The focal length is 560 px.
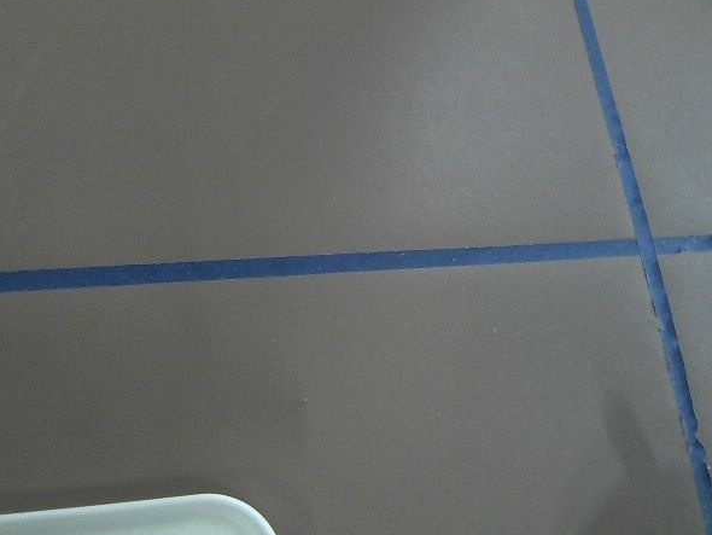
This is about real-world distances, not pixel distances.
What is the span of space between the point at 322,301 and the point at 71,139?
0.15 meters

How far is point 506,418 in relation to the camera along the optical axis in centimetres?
27.4

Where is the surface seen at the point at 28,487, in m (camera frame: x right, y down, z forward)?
(-0.138, 0.093, 0.237)

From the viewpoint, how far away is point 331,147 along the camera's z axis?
0.997 ft

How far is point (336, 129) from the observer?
1.009 feet

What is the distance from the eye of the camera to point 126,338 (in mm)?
261

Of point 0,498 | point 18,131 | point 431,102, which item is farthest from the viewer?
point 431,102

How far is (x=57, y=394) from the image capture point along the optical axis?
0.819 ft

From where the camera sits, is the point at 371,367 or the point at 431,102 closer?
the point at 371,367

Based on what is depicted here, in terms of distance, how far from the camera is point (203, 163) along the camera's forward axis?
0.29 metres

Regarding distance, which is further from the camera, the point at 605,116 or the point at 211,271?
the point at 605,116

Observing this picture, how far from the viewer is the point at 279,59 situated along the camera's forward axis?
0.32 metres

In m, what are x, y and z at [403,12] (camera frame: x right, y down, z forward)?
(0.028, -0.152, 0.337)

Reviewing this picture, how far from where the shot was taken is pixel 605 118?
0.34m

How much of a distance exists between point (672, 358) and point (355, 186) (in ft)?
0.63

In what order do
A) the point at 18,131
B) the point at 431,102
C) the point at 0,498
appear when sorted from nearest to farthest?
the point at 0,498
the point at 18,131
the point at 431,102

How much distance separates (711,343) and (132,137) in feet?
1.07

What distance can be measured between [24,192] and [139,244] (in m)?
0.06

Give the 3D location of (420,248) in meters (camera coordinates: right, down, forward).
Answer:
(0.034, -0.010, 0.294)

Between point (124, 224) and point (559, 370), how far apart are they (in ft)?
0.75

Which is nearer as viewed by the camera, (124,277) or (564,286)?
(124,277)

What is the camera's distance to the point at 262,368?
26.5cm

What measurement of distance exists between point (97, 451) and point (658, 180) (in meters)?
0.33
